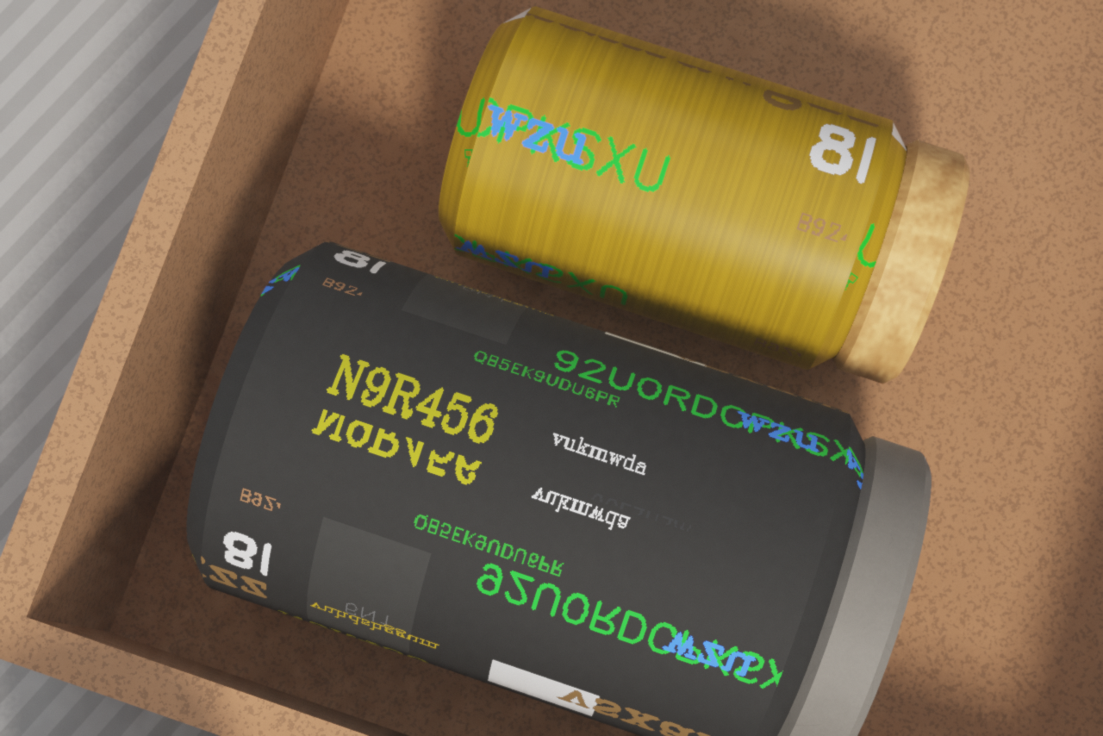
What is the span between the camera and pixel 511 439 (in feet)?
1.213

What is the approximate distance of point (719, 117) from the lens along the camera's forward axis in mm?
406

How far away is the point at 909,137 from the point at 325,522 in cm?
19.2

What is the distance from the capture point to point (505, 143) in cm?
40.5

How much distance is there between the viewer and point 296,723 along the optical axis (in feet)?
1.212

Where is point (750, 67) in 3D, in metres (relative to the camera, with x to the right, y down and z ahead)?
(0.052, -0.078, 0.471)

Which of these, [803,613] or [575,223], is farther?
[575,223]

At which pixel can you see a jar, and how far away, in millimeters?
[553, 507], 367 millimeters

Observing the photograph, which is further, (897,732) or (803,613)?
(897,732)

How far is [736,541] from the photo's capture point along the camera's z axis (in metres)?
0.365

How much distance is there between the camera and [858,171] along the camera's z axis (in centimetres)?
40.3

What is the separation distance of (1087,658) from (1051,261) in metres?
0.100

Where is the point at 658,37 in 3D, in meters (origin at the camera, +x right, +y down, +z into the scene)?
(0.028, -0.086, 0.473)

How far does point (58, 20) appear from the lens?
477 millimetres

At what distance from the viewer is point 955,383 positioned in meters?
0.456

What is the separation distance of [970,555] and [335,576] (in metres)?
0.164

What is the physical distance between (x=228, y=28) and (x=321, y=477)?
10.4 cm
